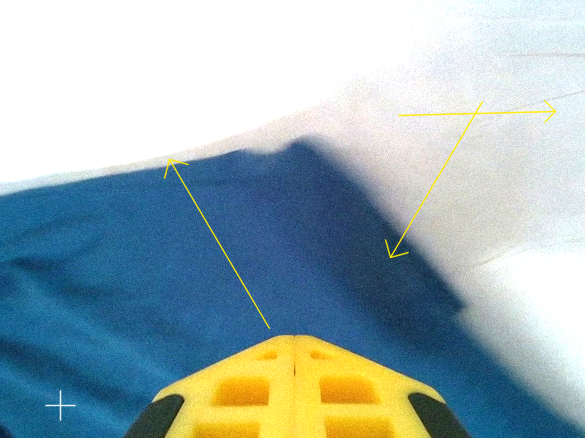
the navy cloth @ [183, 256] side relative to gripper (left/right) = left
